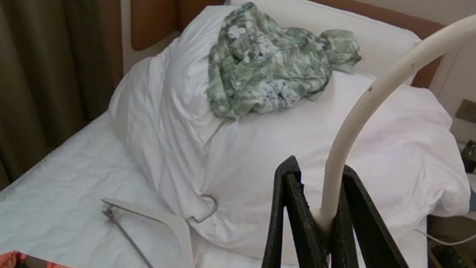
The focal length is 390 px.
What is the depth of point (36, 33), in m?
1.60
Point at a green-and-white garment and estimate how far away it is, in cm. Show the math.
Position in the image: (269, 65)
Endpoints: (208, 52), (325, 87)
Apparent size = √((325 - 208)² + (87 - 52)²) = 122 px
Real size ≈ 31.1 cm
Distance = focal length · real size / apparent size = 390 · 31.1 / 122 = 99.4 cm
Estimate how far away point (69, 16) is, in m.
1.74
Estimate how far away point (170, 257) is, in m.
0.99
